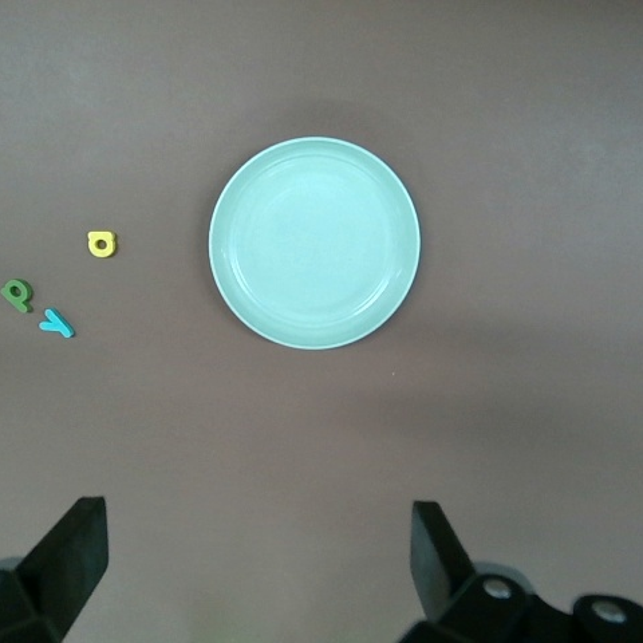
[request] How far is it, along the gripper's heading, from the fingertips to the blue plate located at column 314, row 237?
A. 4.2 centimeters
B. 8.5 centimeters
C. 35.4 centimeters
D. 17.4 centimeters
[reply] C. 35.4 centimeters
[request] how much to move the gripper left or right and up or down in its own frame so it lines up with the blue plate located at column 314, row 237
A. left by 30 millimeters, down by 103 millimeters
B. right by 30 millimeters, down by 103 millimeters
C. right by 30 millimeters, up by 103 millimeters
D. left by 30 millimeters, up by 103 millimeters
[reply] C. right by 30 millimeters, up by 103 millimeters
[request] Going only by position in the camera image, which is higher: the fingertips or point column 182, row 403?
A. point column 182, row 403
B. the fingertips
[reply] A. point column 182, row 403
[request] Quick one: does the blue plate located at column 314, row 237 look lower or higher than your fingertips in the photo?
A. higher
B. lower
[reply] A. higher
